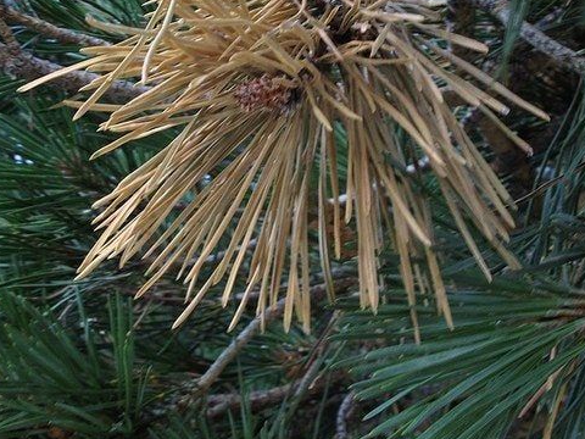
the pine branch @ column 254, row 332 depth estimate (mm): 491
